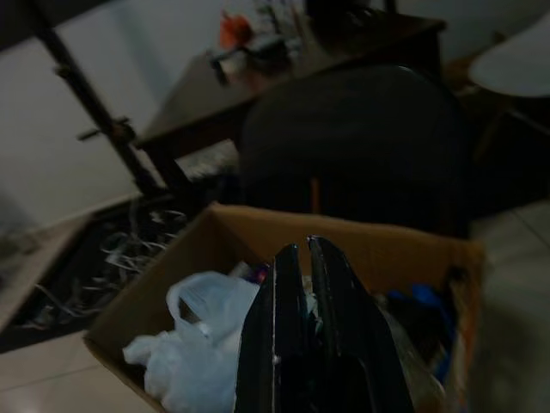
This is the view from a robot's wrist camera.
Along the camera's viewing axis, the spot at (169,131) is 33.2 in out.
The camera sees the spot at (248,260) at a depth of 29.2 in.
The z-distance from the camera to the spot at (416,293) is 18.6 in.
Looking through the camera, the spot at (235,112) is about 32.4 in away.
